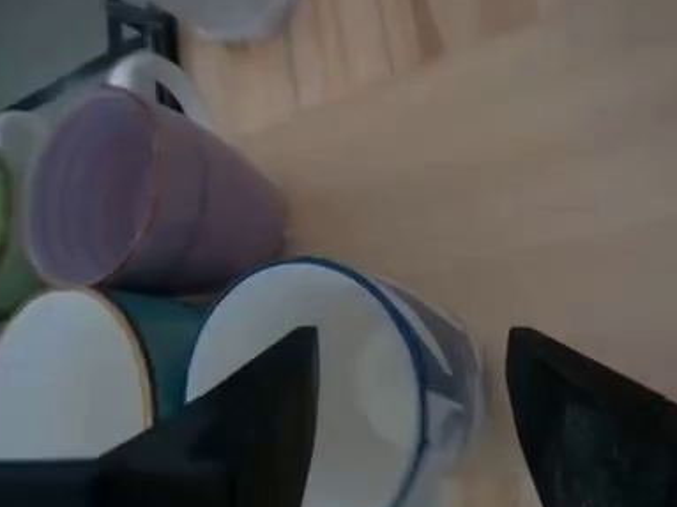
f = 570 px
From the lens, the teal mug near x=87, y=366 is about 18.9cm away.
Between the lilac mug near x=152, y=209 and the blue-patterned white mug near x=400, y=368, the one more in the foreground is the blue-patterned white mug.
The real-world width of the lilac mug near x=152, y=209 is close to 9.3cm.
